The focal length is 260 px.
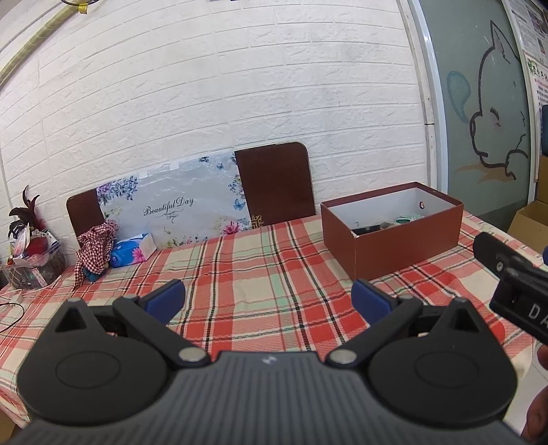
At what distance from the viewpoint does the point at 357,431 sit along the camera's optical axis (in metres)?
0.034

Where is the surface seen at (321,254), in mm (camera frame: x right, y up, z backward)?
(121, -77, -563)

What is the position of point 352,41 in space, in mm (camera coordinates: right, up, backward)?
(277, 581, -647)

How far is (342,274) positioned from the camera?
0.480 m

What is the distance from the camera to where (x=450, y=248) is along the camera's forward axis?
1.513 feet

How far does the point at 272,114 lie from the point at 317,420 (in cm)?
75.8

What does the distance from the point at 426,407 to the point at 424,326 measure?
50 millimetres

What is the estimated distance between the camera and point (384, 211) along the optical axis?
611 millimetres

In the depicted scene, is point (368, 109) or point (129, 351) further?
point (368, 109)

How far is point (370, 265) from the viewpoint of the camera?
42.8 cm

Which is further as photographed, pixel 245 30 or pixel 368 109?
pixel 368 109

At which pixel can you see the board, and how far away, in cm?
(171,209), 73.8 cm

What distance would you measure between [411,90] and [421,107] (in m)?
0.074

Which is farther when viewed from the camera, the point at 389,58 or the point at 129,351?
the point at 389,58

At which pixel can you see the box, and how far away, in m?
(407,250), 0.432 m

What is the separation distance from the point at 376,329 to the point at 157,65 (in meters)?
0.828

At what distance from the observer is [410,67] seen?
687 mm

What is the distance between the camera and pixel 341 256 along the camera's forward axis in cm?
48.8

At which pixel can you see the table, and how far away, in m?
(239, 274), 0.548 m

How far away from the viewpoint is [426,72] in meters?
0.681
